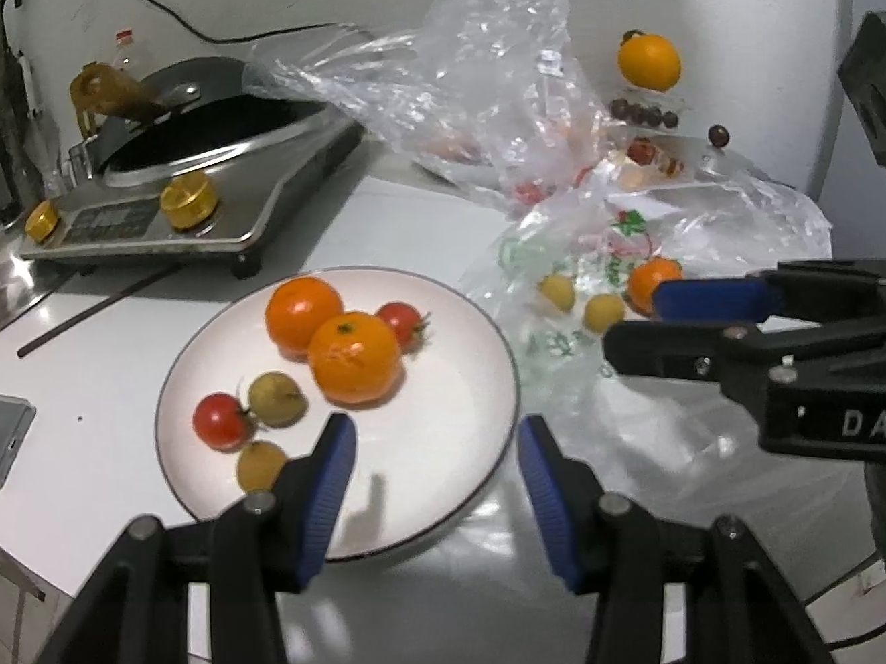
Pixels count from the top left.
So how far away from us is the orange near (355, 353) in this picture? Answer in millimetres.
In camera coordinates, the orange near (355, 353) has a depth of 181 millimetres.

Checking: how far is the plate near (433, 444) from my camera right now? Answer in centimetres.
The plate near (433, 444) is at a depth of 18.5 centimetres.

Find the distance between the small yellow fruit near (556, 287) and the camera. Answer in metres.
In this image, the depth of the small yellow fruit near (556, 287) is roughly 0.254 metres.

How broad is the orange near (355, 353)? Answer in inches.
To fit around the orange near (355, 353), the fingers should spread 1.7 inches.

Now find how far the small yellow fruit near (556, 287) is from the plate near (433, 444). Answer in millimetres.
From the plate near (433, 444) to the small yellow fruit near (556, 287) it is 131 millimetres.

